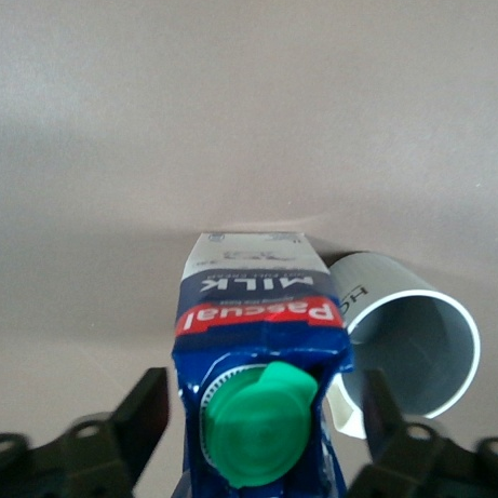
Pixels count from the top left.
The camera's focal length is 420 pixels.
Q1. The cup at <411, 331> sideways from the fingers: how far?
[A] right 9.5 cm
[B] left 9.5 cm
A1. [A] right 9.5 cm

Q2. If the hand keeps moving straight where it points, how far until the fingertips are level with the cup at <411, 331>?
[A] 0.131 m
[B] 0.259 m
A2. [A] 0.131 m

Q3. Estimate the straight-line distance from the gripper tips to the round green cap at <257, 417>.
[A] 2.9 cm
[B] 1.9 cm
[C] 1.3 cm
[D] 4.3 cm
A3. [D] 4.3 cm

